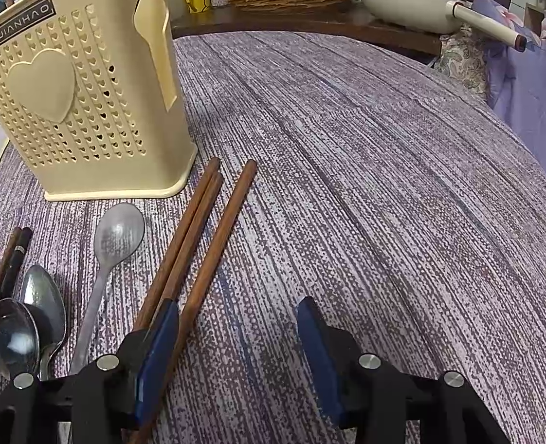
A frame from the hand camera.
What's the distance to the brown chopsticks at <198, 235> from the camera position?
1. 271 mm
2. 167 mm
2
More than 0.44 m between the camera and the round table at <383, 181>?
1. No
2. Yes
1
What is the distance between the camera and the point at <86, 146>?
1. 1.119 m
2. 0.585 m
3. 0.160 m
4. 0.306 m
3
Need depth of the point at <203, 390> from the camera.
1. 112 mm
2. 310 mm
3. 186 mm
1
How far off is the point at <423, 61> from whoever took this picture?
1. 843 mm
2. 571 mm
2
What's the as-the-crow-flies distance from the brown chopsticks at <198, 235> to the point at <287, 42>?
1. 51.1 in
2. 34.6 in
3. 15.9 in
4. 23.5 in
3
